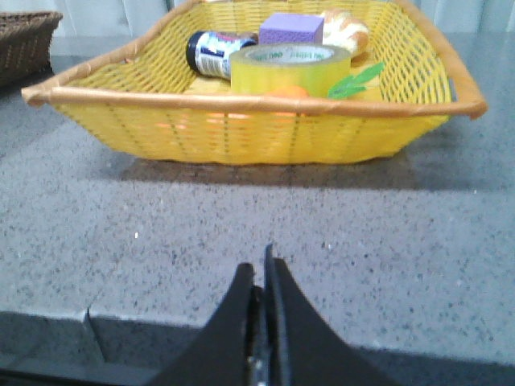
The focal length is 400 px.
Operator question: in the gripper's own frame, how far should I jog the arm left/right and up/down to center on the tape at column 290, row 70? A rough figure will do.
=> right 2 cm / up 4 cm
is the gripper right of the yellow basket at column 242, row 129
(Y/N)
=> Y
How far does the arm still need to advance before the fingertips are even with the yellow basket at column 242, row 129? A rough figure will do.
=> 18 cm
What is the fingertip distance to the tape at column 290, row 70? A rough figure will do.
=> 24 cm
